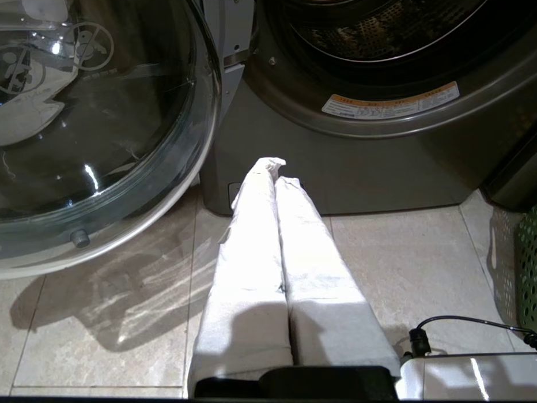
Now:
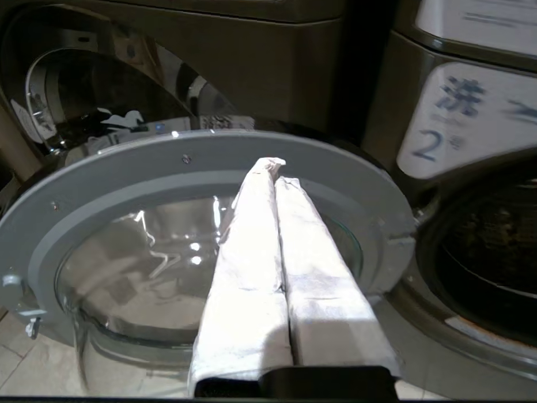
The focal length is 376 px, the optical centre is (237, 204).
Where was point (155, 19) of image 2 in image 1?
out of view
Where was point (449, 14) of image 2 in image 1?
out of view
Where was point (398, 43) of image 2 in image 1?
out of view
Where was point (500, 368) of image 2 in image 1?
[384, 144]
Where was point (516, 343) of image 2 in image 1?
[390, 107]
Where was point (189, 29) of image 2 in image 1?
out of view
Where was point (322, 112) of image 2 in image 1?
out of view
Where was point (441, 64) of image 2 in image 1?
out of view
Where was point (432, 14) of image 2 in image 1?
out of view
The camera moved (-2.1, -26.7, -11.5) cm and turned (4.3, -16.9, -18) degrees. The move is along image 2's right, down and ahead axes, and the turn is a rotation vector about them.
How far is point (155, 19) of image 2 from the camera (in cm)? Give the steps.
In image 1: out of view, so can't triangulate
Depth ~ 42.0 cm
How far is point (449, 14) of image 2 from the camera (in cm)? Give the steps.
In image 1: out of view, so can't triangulate
Depth ~ 31.8 cm
